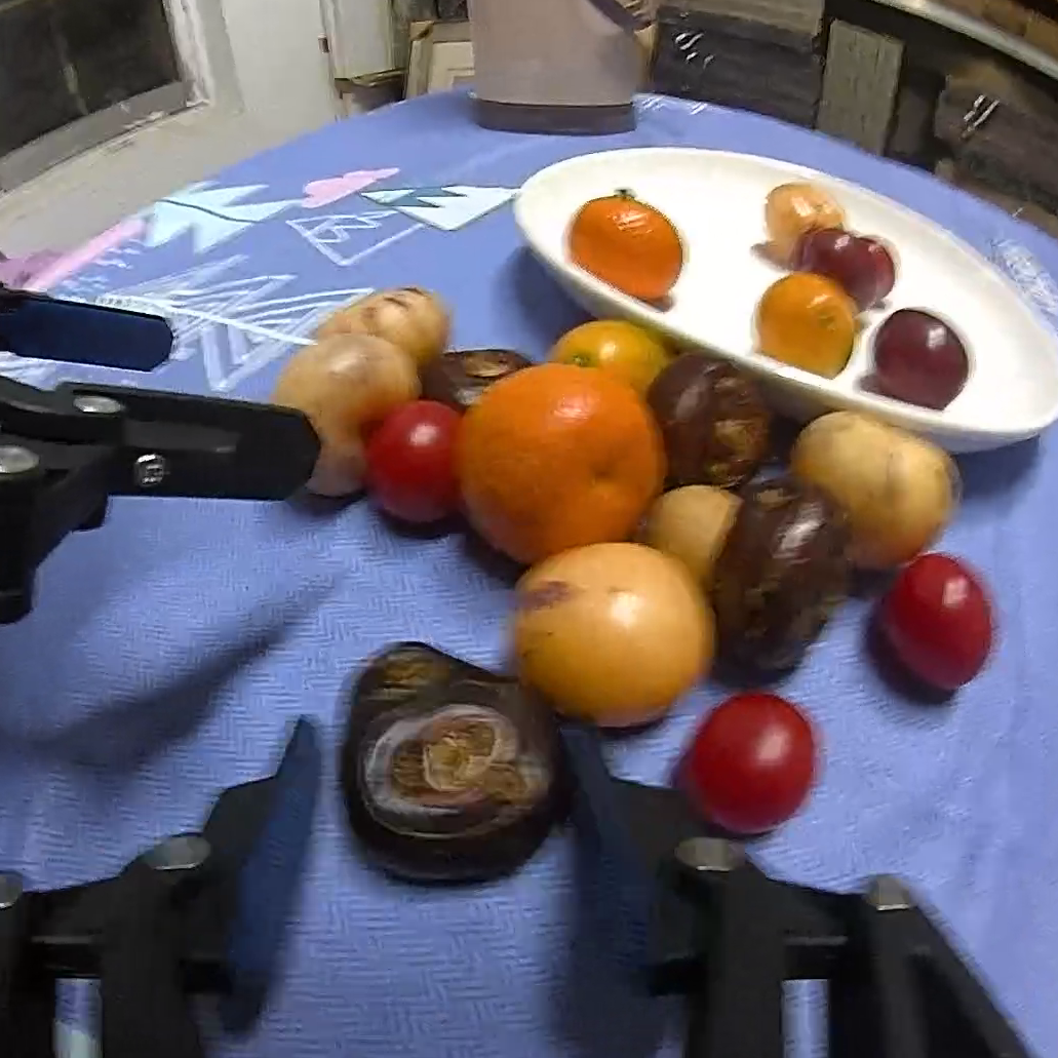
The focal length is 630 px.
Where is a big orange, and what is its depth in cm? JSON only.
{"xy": [560, 445], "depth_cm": 12.3}
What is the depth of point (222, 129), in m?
1.108
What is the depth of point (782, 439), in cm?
16.4
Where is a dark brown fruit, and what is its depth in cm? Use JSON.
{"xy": [783, 565], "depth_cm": 10.7}
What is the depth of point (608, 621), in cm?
11.1
